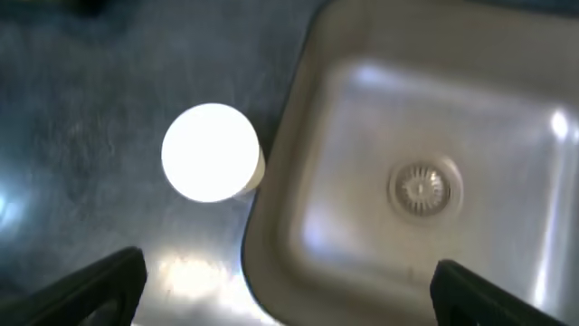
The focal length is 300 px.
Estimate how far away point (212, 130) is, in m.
0.22
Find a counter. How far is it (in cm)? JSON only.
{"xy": [81, 81], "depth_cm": 33.7}
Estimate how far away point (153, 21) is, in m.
0.34
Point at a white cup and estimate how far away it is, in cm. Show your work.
Position in the image: (211, 151)
Edge pixels: (162, 169), (257, 137)
Size in the image = √((257 − 162)² + (169 − 137)²) = 100 px
True size ≈ 7.2 cm
Distance from the camera = focal length × true size ÷ size in the image = 300 × 7.2 ÷ 100 = 21.6 cm
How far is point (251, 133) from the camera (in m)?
0.22
